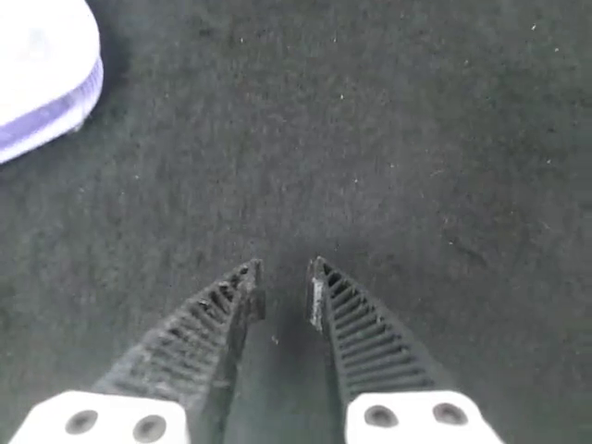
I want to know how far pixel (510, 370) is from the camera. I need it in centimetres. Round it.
About 17 cm
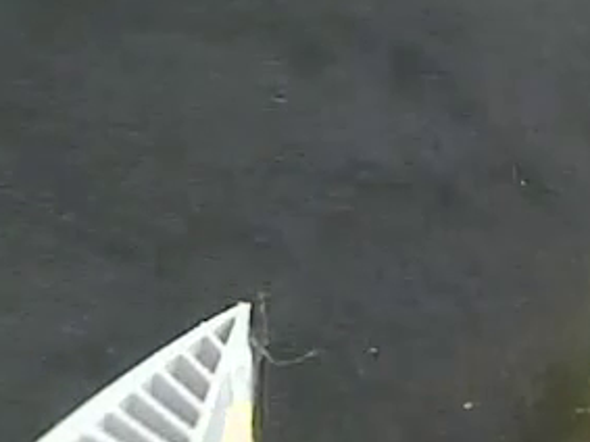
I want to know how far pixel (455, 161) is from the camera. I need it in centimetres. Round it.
About 22 cm
